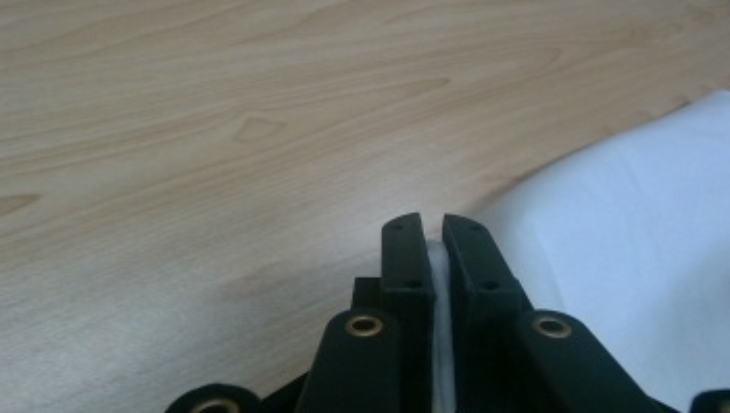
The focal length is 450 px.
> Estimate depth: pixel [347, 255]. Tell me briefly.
The scene depth at pixel [347, 255] is 6.1 inches.
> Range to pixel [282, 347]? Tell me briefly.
The scene depth at pixel [282, 347] is 5.2 inches.
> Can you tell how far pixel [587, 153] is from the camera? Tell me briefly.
The z-distance from the camera to pixel [587, 153] is 8.4 inches.
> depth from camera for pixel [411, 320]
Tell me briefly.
Pixel [411, 320] lies at roughly 3.1 inches from the camera.
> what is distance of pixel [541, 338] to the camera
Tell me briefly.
Pixel [541, 338] has a depth from the camera of 2.6 inches.
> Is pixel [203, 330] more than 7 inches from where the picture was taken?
nope
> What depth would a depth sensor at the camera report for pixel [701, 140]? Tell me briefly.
The z-distance from the camera to pixel [701, 140] is 9.4 inches.
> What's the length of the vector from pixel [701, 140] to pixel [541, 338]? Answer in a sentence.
Measured point to point, pixel [701, 140] and pixel [541, 338] are 9.4 inches apart.
